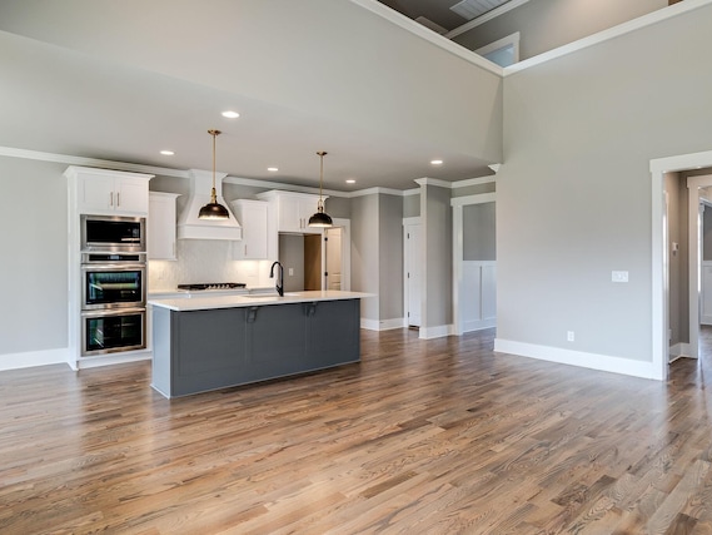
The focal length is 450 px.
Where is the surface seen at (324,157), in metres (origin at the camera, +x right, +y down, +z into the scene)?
(-0.42, -1.46, 5.92)

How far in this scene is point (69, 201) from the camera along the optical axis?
221 inches

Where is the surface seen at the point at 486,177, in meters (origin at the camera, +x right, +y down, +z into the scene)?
(2.14, -1.48, 7.38)

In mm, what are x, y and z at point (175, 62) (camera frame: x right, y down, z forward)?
(-1363, -1553, 3350)

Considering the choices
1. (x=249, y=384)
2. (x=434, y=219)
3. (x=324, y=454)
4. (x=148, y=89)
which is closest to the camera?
(x=324, y=454)

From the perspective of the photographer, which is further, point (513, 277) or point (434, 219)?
point (434, 219)

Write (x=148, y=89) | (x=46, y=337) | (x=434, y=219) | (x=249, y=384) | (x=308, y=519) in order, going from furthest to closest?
(x=434, y=219)
(x=46, y=337)
(x=249, y=384)
(x=148, y=89)
(x=308, y=519)

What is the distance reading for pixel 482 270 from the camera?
8561 millimetres

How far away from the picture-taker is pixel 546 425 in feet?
11.7

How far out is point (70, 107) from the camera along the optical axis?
395 centimetres

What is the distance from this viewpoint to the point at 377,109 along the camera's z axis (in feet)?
15.2

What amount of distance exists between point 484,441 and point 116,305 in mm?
4714

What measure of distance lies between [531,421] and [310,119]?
334 cm

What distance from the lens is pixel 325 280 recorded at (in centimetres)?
831

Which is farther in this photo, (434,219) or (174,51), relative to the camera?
(434,219)

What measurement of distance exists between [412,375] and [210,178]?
416 centimetres

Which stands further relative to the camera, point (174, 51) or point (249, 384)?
point (249, 384)

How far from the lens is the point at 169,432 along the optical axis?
133 inches

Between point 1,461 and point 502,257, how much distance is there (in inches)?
230

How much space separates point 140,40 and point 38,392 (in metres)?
3.52

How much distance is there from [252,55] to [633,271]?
4.66m

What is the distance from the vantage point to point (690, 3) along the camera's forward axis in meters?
4.64

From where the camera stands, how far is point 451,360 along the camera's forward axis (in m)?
5.90
